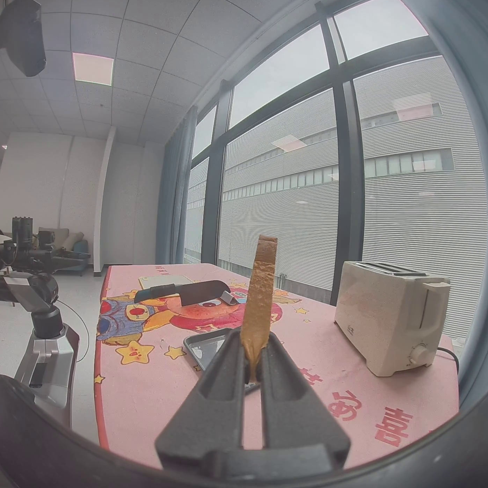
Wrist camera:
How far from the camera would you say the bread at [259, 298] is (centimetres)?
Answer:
8.4
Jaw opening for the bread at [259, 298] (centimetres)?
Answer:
1.2
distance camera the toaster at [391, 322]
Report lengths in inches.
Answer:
8.1
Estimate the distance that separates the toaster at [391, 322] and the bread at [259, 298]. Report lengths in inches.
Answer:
9.8
